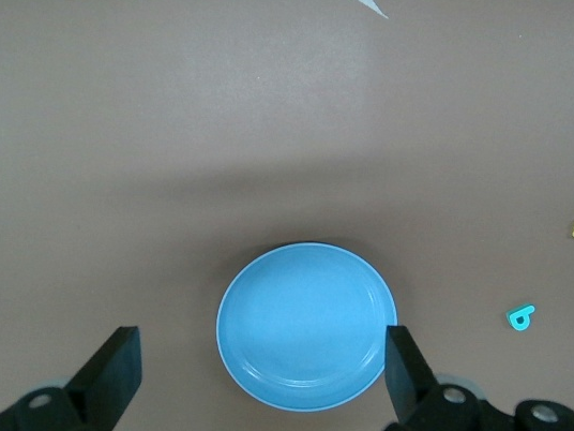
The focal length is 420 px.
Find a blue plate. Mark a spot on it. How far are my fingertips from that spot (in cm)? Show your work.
Where the fingertips would meet: at (264, 335), depth ≈ 16.4 cm
Blue plate: at (304, 315), depth ≈ 46.9 cm
Ahead = object depth − fingertip depth = 46.9 − 16.4 = 30.5 cm
Right of the fingertips ≈ 2.7 cm
Down from the fingertips ≈ 9.3 cm
Total distance = √(ahead² + right² + down²) = √(30.5² + 2.7² + 9.3²) = 32.0 cm
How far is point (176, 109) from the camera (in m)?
0.435
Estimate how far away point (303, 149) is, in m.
0.447
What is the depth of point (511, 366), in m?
0.494
